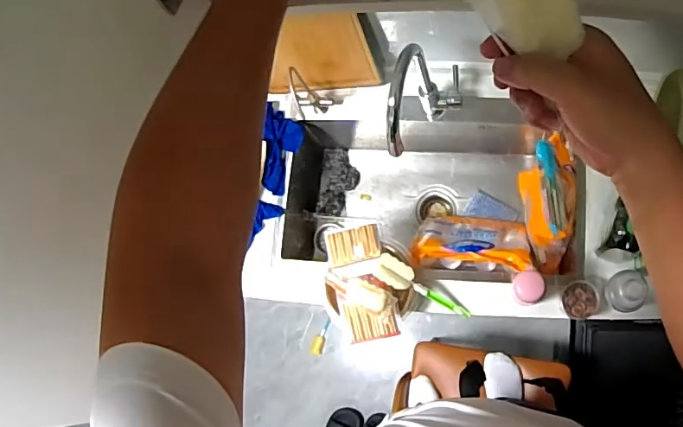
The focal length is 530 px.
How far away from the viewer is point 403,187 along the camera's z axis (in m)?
1.482

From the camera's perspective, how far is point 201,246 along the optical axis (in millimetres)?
286

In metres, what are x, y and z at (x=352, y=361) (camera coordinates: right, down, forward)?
(0.028, 0.574, 2.029)

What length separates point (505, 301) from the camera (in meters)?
1.145

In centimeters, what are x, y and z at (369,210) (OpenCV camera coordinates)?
(7.9, -0.9, 149.2)

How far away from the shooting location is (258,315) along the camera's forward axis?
1.897 meters

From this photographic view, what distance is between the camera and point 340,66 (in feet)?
4.038

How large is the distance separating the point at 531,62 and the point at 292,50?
2.861ft

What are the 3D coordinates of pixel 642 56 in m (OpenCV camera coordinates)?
(0.648, -0.354, 0.998)

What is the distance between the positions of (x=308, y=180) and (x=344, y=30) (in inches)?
19.25

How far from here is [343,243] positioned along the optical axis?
1.182 metres

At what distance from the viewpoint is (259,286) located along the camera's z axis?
1253mm

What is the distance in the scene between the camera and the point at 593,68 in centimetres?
31.9

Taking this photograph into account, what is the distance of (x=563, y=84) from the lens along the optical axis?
31.6 cm
